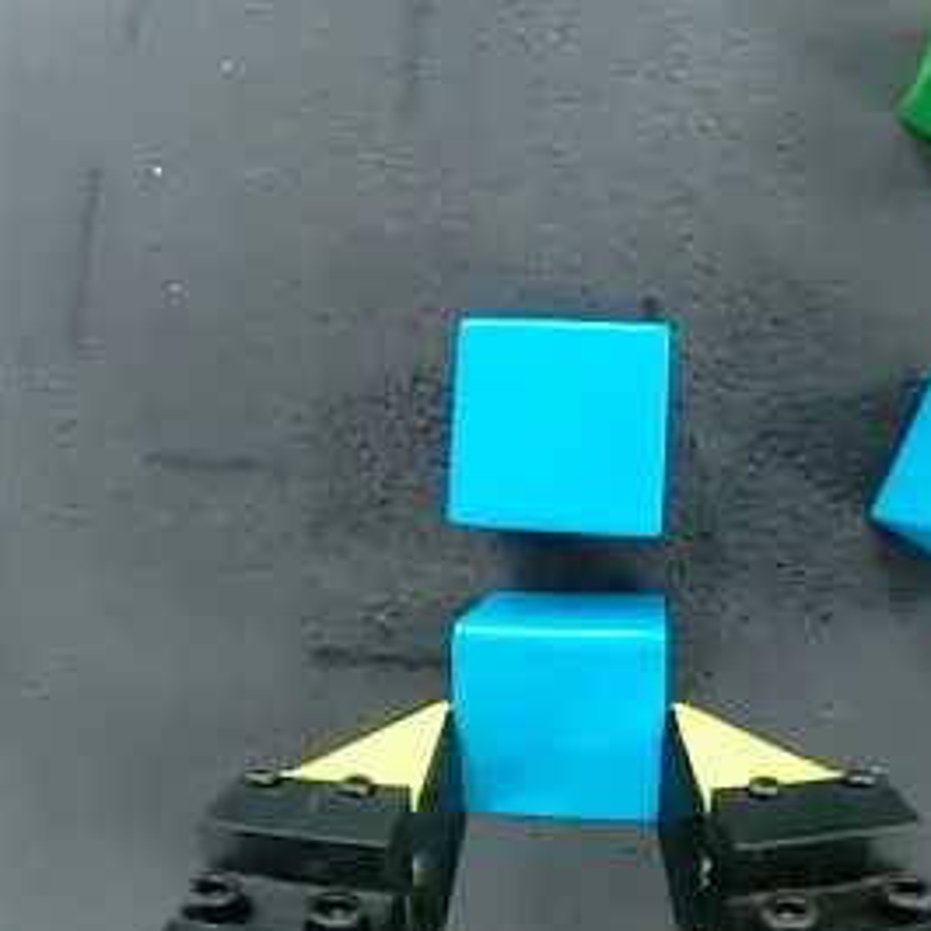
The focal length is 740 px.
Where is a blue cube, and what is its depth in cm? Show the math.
Location: (561, 705)
Endpoints: (454, 704), (668, 711)
Size in the image = √((668 − 454)² + (711 − 704)²) = 214 px
Actual size ≈ 3.0 cm
Distance from the camera = focal length × actual size / size in the image = 740 × 3.0 / 214 = 10.4 cm
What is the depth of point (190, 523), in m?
0.144
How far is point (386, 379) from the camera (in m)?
0.139
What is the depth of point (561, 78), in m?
0.137
